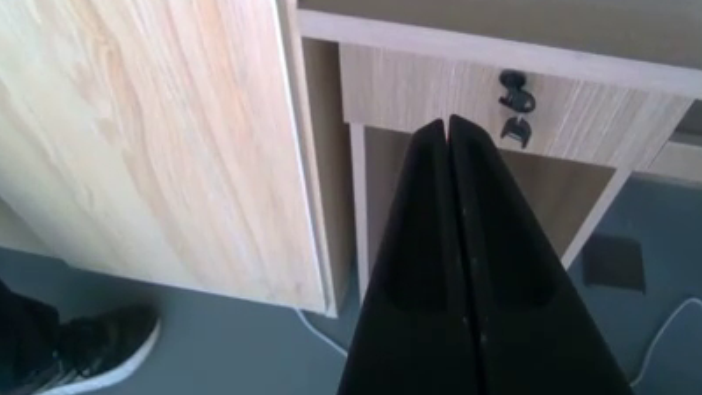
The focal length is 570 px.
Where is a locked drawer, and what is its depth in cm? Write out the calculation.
Location: (597, 123)
Edge pixels: (342, 82), (668, 134)
Size in the image = sqrt((668 - 342)^2 + (134 - 82)^2) = 330 px
True size ≈ 27.2 cm
Distance from the camera = focal length * true size / size in the image = 570 * 27.2 / 330 = 47.0 cm
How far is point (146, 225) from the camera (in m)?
0.718
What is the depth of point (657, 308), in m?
1.011
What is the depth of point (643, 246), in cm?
107.4
